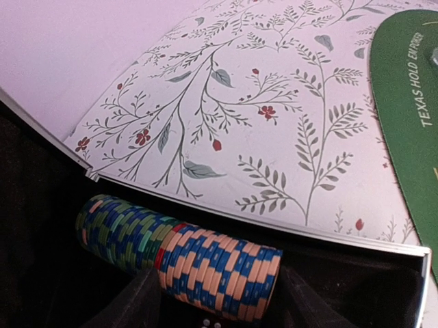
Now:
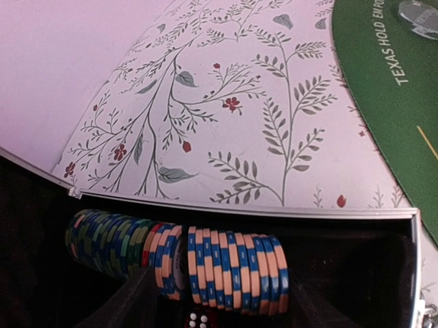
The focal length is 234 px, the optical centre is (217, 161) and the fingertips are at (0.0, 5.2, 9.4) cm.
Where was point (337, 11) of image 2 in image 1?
[376, 43]
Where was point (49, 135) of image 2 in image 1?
[66, 105]
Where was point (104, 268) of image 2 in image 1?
[117, 260]
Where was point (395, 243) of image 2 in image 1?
[406, 276]
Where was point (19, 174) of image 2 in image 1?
[37, 144]
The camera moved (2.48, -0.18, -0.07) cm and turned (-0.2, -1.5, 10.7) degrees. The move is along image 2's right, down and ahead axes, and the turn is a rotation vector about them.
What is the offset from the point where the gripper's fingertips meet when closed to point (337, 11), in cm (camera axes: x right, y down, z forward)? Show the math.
Same point in image 1: (376, 43)
Lens distortion: too large to triangulate
Estimated depth ≈ 18.3 cm
Right of the camera ≈ 12.3 cm
Down from the camera ≈ -15.3 cm
From the fingertips = (right, down, depth) - fingertips = (12.3, -15.3, 18.3) - (0.0, 5.2, 9.4) = (12.3, -20.5, 8.9) cm
Between the fingers? no
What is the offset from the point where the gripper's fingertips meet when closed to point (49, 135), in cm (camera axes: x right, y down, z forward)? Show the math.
Same point in image 1: (66, 105)
Lens distortion: too large to triangulate
Estimated depth ≈ 21.9 cm
Right of the camera ≈ -19.1 cm
Down from the camera ≈ -2.9 cm
From the fingertips = (right, down, depth) - fingertips = (-19.1, -2.9, 21.9) - (0.0, 5.2, 9.4) = (-19.1, -8.1, 12.5) cm
Between the fingers? no
